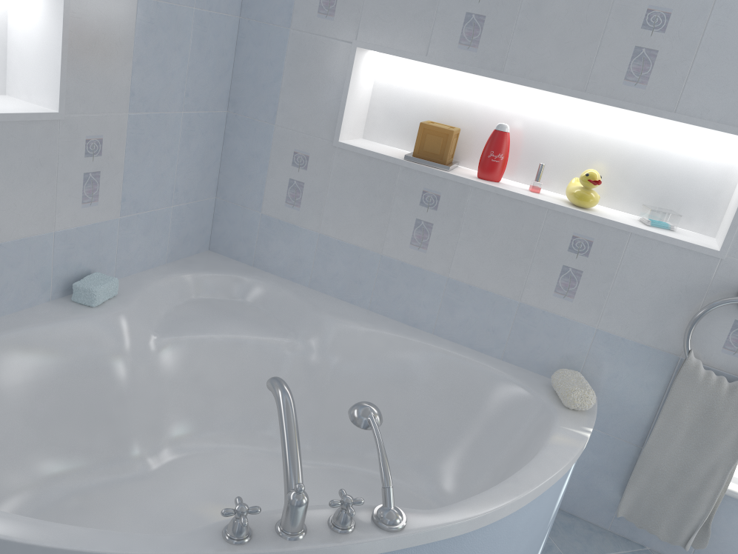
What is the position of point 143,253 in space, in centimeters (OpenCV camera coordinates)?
(-78, -8, 227)

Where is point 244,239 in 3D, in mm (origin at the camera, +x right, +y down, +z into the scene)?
(-481, -145, 2541)

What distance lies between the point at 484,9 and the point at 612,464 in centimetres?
150

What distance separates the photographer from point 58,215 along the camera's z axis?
1.87 metres

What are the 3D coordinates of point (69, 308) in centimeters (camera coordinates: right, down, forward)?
(-88, 9, 193)

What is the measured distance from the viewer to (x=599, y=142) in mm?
2118

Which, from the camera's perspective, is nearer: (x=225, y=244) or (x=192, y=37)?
(x=192, y=37)

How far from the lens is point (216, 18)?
221 centimetres

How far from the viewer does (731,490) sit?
1986mm

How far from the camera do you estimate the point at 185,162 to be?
2.31m

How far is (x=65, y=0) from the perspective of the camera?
1.66 metres

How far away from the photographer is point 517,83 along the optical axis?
1990mm

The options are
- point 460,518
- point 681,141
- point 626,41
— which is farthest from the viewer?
point 681,141

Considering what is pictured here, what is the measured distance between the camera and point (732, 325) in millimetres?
1911

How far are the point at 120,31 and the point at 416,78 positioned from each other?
3.22 feet

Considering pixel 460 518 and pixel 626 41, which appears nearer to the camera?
pixel 460 518

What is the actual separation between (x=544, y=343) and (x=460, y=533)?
0.88 m

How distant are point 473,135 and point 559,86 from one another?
1.30 feet

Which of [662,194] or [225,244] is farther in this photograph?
[225,244]

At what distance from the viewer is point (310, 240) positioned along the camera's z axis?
2421 millimetres

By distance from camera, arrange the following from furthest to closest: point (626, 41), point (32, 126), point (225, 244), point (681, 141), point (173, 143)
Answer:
point (225, 244)
point (173, 143)
point (681, 141)
point (626, 41)
point (32, 126)

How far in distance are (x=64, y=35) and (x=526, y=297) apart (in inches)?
60.6

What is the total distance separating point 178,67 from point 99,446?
1.20m
